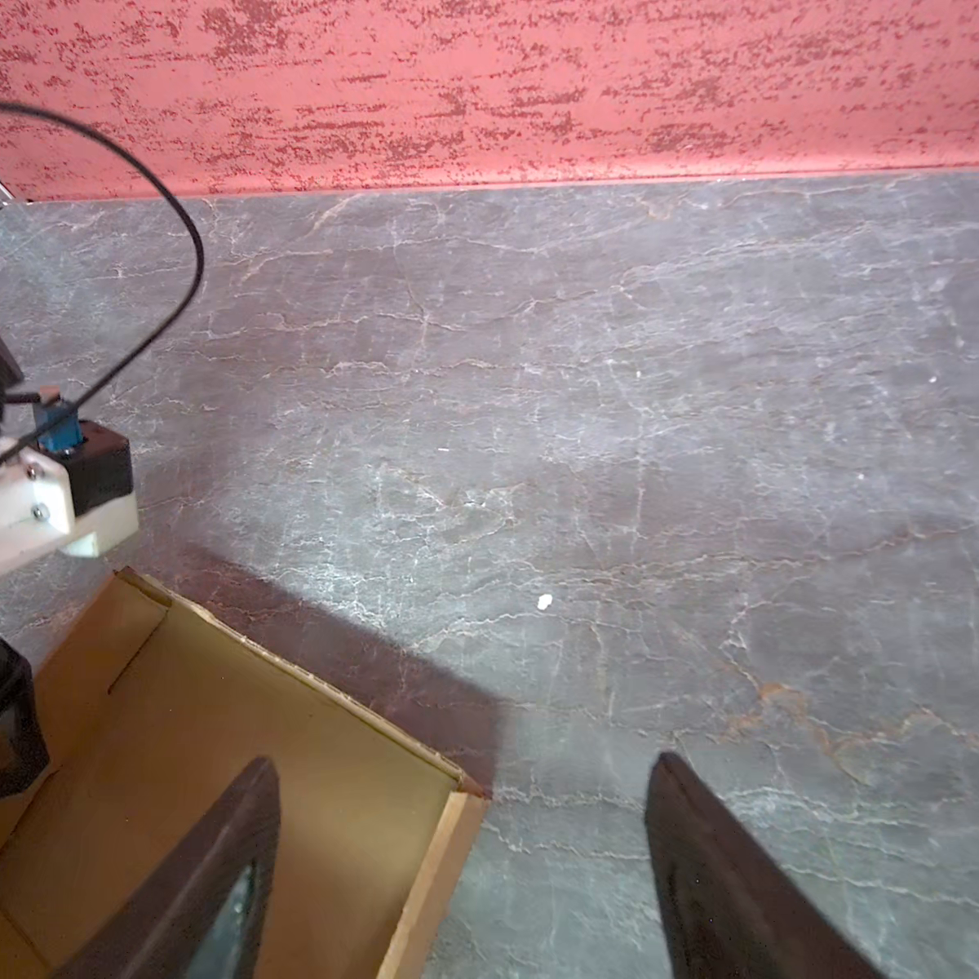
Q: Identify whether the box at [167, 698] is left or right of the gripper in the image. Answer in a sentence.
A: Relative to my fingers, the box is on my left.
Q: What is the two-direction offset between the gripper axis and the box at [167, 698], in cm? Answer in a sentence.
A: The in-plane displacement from the gripper axis to the box at [167, 698] amounts to 14.1 cm left and 12.9 cm down.
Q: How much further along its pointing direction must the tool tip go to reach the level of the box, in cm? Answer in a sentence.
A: The remaining forward travel before the fingers are even with the box is 13.8 cm.
